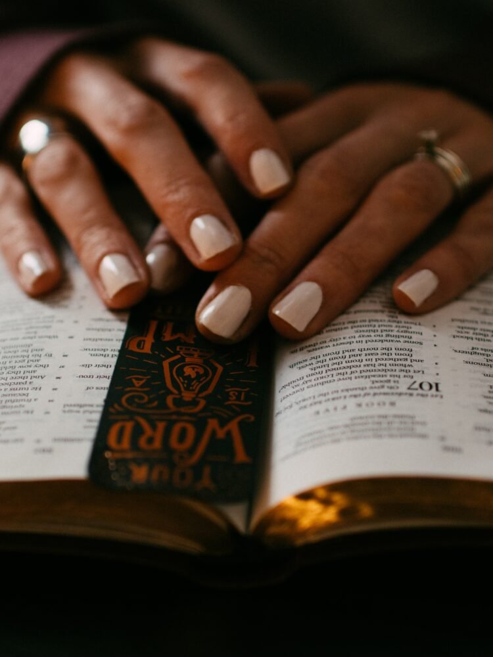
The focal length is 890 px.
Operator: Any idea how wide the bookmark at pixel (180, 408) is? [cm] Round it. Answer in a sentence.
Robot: Side to side, the width of the bookmark at pixel (180, 408) is about 5 centimeters.
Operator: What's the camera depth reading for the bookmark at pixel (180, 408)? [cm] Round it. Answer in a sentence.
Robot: Measured from the camera, the bookmark at pixel (180, 408) is 26 centimeters away.
